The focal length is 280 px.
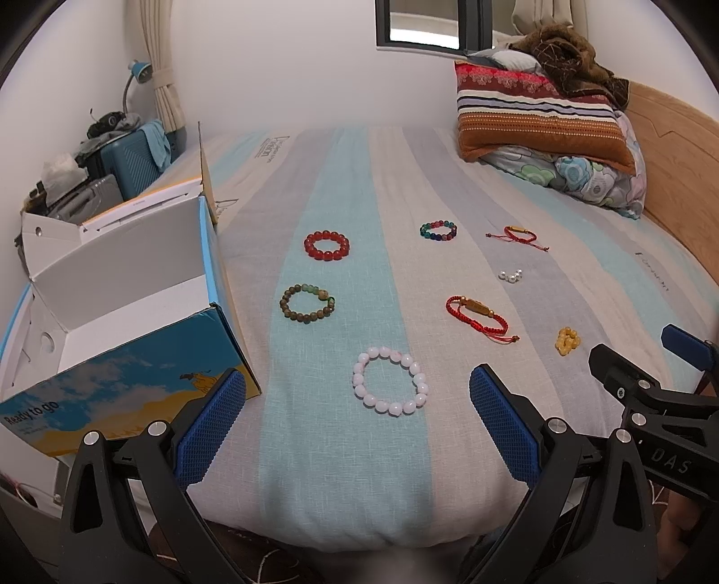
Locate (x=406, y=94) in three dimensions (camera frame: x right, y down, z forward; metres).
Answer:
(0.220, -0.909, 0.990)

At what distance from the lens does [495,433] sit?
0.080 metres

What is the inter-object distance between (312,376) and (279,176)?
2.080 ft

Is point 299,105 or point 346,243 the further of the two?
point 299,105

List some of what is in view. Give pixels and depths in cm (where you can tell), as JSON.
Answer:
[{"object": "open blue cardboard box", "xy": [135, 315], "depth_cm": 30.2}, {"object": "striped pillow", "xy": [539, 117], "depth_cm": 60.5}, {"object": "striped bedspread", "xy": [342, 472], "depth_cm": 18.6}, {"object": "multicolour bead bracelet", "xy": [438, 230]}, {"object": "pink bead bracelet", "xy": [390, 381]}, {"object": "green-brown bead bracelet", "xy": [308, 302]}]

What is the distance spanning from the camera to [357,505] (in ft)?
0.543

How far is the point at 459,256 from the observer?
388mm

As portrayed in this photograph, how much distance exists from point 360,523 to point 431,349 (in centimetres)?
17.9

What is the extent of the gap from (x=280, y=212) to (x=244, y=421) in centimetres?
41.6

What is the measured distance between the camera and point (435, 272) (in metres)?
0.360

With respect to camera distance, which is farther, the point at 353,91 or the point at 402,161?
the point at 353,91

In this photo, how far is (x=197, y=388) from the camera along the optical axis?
0.616ft

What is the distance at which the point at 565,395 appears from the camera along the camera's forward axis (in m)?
0.216

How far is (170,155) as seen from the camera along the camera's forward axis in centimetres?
97.9

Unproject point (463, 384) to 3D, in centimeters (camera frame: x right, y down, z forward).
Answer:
(10.0, 8.4, 23.9)

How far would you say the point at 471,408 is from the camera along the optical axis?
220 mm

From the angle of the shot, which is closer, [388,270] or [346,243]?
[388,270]

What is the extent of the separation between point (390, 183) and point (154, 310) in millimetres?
577
